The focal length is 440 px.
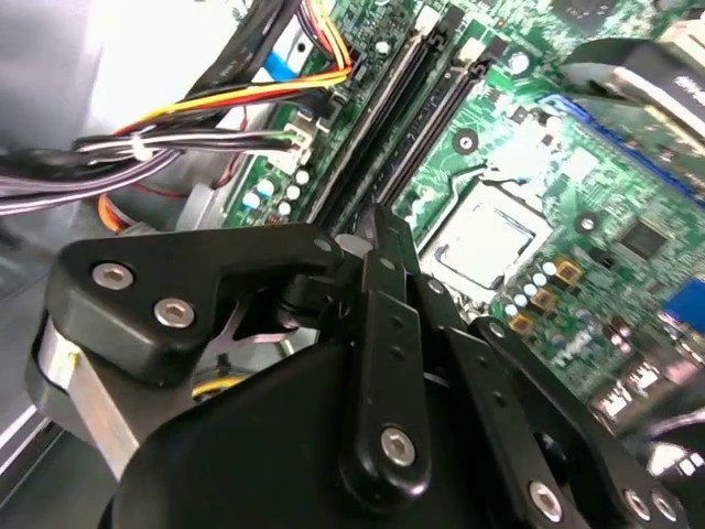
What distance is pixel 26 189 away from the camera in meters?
0.140

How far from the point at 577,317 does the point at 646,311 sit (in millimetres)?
36

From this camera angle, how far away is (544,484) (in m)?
0.070

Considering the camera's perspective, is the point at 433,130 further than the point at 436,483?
Yes

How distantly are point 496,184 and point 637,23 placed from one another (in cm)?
8.4

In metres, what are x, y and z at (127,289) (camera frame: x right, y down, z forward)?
(-0.038, 0.005, 0.074)

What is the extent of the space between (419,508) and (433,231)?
6.49 inches

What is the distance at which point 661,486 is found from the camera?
0.291 ft

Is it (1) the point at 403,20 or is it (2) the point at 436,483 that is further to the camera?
(1) the point at 403,20

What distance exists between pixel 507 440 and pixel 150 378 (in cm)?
6.2

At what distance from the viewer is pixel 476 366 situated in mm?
93

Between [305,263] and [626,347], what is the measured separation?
0.221 m

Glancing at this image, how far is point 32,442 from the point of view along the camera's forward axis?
0.178 m

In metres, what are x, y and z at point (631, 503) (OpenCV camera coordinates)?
(0.052, 0.045, 0.080)

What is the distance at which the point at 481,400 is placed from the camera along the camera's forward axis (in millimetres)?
83

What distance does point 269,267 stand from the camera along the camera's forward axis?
10.2 centimetres

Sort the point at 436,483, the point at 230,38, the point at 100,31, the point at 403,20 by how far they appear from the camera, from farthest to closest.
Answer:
the point at 100,31 > the point at 403,20 > the point at 230,38 > the point at 436,483

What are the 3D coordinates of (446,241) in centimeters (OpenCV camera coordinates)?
(4.8, -1.0, 21.9)

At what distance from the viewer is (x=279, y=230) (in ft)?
0.374

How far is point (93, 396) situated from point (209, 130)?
0.358ft

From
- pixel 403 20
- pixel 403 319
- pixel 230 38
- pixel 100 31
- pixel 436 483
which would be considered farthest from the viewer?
pixel 100 31

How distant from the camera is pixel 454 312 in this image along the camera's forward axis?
12.2cm

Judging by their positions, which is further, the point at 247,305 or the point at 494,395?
the point at 247,305
